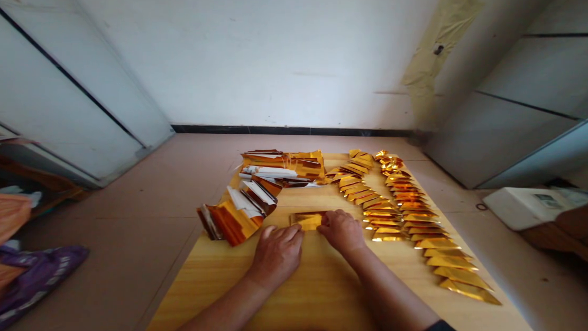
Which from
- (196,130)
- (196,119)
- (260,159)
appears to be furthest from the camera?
(196,130)

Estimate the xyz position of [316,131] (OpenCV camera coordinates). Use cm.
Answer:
(24.4, -47.7, 168.6)

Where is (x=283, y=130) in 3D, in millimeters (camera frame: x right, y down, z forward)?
(-100, -481, 1700)

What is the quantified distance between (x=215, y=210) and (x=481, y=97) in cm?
156.7

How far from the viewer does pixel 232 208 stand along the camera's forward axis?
0.438m

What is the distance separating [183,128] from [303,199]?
178.4 cm

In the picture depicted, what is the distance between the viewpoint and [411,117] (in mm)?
1464

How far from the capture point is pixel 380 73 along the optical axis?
117.2 centimetres

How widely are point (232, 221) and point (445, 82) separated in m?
1.742

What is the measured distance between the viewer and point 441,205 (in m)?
1.017

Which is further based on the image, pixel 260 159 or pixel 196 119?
pixel 196 119

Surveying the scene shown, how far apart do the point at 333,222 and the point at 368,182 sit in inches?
9.28

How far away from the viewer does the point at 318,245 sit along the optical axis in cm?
39.1

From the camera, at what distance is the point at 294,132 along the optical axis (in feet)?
5.590

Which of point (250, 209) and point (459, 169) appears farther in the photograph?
point (459, 169)

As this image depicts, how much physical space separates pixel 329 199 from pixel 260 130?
56.47 inches

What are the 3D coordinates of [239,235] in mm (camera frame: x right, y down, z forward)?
(-106, 184, 369)

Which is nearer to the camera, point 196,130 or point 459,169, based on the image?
point 459,169

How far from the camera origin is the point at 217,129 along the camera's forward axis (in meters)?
1.709

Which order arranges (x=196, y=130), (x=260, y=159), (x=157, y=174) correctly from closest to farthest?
(x=260, y=159) < (x=157, y=174) < (x=196, y=130)

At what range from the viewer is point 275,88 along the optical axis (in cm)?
133.5

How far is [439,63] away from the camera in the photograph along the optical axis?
0.972 metres

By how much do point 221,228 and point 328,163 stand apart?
39.3cm
